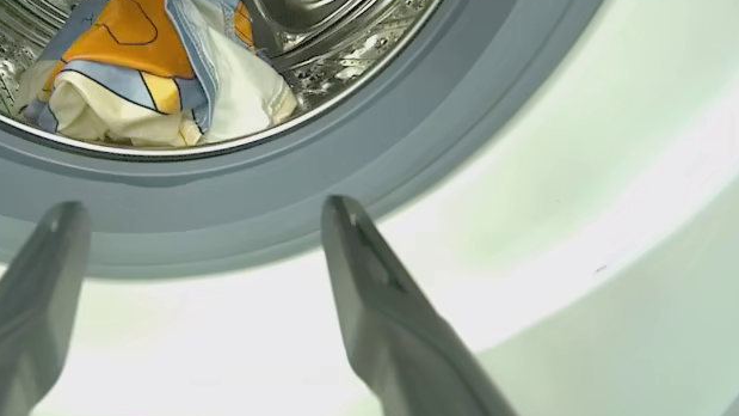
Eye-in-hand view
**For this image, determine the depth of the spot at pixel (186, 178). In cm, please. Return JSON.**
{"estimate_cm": 25.0}

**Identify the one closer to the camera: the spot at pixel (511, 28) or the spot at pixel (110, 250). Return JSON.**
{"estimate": "spot at pixel (511, 28)"}

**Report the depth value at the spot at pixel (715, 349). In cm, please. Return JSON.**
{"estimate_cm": 30.1}

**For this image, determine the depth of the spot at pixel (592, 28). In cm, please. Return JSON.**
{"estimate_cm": 19.9}

